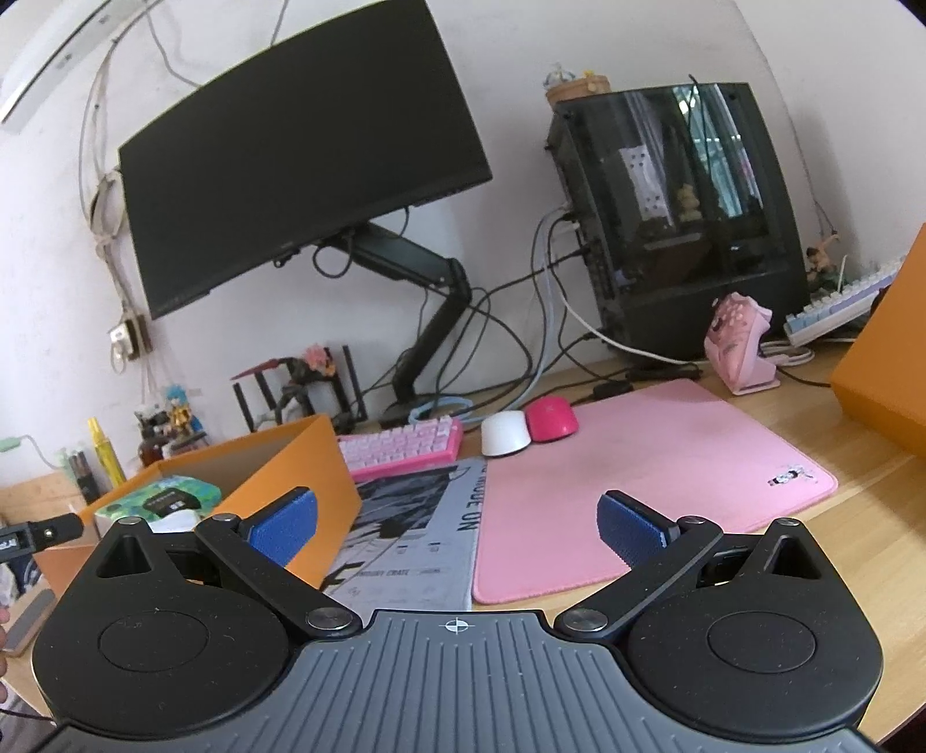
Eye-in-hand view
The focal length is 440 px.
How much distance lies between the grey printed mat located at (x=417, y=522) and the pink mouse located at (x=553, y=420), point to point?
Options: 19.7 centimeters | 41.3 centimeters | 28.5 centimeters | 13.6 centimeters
19.7 centimeters
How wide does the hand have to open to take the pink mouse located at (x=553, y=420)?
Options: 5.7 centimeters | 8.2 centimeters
5.7 centimeters
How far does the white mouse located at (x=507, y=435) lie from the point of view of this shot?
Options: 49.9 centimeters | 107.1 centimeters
49.9 centimeters
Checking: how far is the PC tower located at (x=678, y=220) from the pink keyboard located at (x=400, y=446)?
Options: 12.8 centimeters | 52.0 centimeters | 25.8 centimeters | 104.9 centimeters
52.0 centimeters
